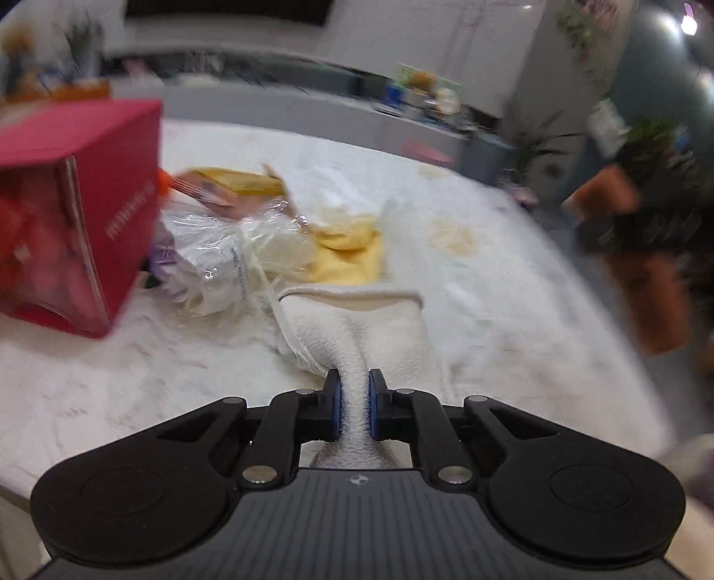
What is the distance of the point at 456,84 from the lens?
61.12 inches

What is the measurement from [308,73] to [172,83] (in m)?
0.726

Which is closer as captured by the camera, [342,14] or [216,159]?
[216,159]

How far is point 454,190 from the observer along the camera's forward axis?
0.503m

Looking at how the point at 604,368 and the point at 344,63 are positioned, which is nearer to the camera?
the point at 604,368

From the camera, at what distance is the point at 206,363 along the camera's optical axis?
16.8 cm

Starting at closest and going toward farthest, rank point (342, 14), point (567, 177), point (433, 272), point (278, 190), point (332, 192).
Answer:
point (278, 190) < point (433, 272) < point (332, 192) < point (342, 14) < point (567, 177)

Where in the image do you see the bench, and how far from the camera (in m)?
(134, 379), 0.146 m

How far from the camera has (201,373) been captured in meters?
0.163

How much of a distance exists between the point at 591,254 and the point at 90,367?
0.952ft

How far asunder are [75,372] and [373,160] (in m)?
0.484

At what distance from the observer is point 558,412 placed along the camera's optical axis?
21.2 centimetres

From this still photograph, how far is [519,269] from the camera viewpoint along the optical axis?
36.3cm

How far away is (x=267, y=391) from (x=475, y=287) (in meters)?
0.217

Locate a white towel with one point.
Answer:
(357,330)

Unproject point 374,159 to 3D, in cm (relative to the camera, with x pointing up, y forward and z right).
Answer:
(22.4, 50.4, 2.7)

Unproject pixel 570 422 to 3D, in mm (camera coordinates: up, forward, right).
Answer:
(-96, 207, 164)

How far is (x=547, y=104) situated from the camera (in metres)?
1.633

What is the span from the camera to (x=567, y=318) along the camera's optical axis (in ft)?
1.037
